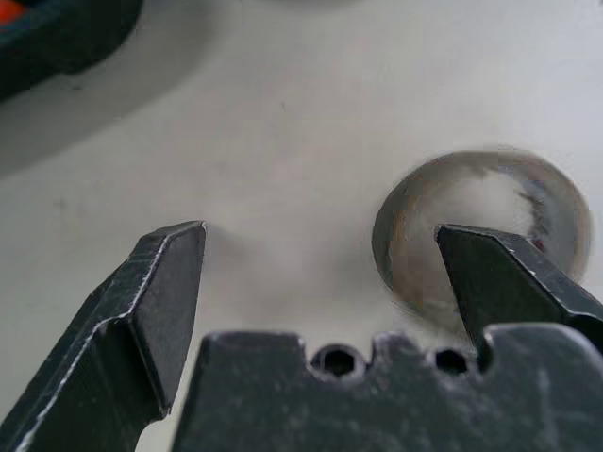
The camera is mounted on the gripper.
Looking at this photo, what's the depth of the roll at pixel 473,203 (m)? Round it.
0.10
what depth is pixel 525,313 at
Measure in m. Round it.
0.07
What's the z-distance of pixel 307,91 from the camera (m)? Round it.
0.11
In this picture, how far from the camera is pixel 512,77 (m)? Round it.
0.10
